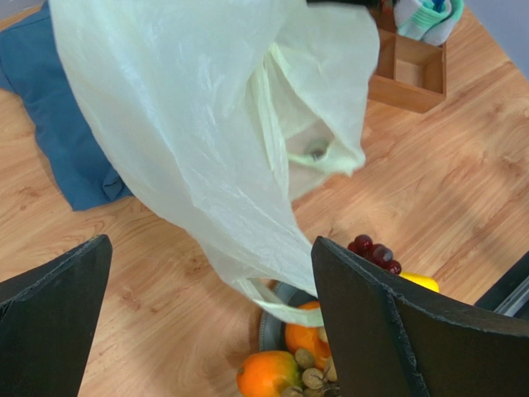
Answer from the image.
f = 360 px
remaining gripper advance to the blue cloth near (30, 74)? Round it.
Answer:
31 cm more.
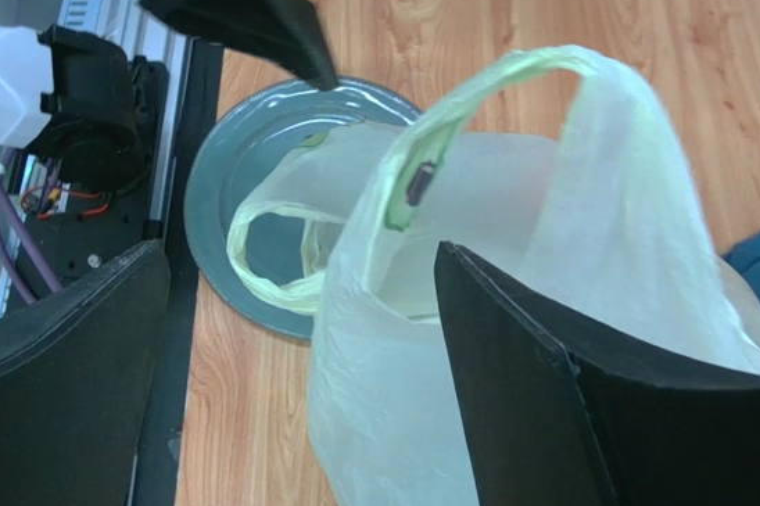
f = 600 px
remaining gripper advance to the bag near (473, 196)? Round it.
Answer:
15 cm more.
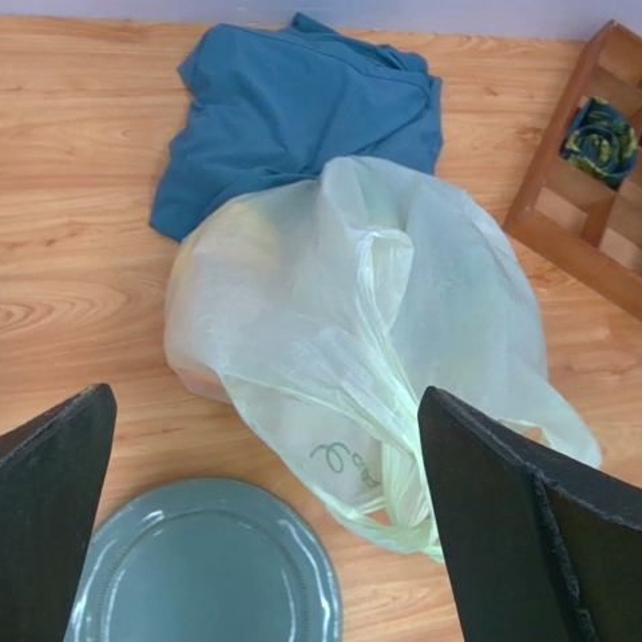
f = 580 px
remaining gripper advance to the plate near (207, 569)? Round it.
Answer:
7 cm more.
